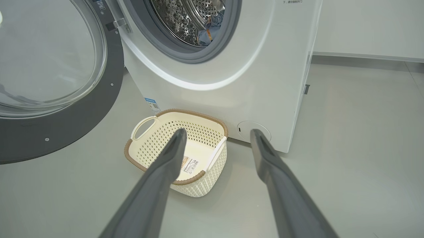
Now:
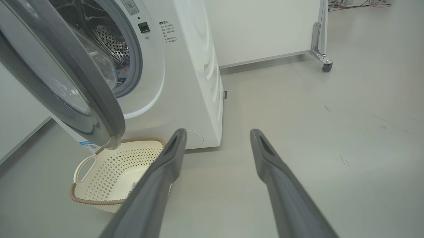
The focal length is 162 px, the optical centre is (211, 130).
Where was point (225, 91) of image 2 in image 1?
[307, 84]
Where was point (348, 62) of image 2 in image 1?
out of view
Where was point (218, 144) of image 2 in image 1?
[287, 150]
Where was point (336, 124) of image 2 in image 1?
out of view
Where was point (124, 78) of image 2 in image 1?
[205, 42]
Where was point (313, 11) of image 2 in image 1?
out of view
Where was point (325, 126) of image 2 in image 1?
out of view
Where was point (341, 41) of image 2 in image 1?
out of view
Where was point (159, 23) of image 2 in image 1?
out of view
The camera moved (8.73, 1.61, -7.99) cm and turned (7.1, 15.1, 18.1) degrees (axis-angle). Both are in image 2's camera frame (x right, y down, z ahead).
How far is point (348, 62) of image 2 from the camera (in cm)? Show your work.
Same point in image 1: out of view, so can't triangulate
Estimated depth ≈ 93.0 cm
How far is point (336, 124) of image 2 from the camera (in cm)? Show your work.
Same point in image 1: out of view, so can't triangulate
Estimated depth ≈ 62.8 cm
